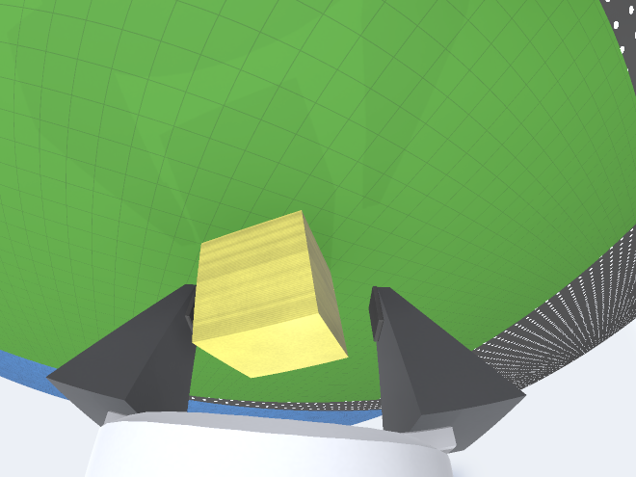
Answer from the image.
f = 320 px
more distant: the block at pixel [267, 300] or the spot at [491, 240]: spot at [491, 240]
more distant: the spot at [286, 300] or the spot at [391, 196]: spot at [391, 196]
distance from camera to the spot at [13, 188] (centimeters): 7.5
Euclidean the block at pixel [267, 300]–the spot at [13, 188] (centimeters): 10.3
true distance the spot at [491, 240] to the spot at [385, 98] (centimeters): 9.7
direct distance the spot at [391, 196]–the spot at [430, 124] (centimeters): 2.9
